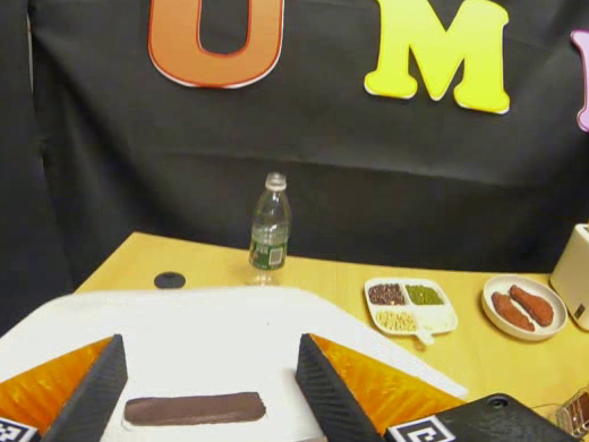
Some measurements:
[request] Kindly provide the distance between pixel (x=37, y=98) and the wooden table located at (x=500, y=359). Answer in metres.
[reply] 0.999 m
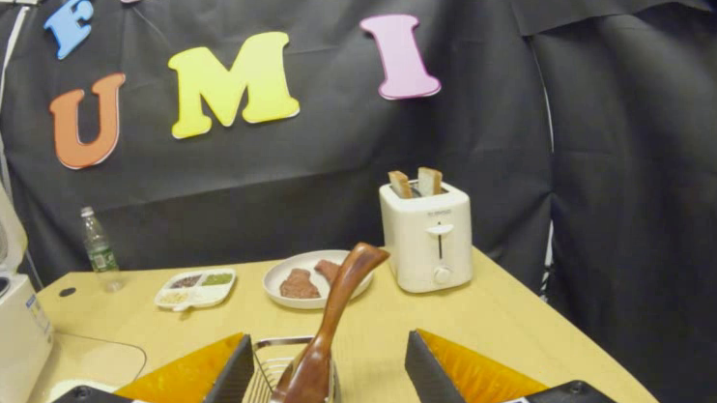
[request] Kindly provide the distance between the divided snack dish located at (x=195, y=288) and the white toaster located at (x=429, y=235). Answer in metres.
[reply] 0.456 m
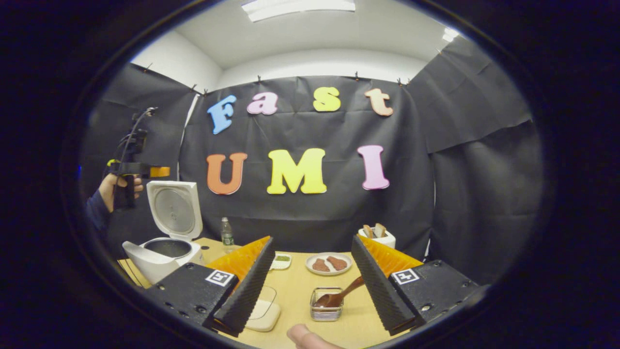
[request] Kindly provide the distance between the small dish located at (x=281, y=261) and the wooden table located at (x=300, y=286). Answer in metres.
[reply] 0.212 m
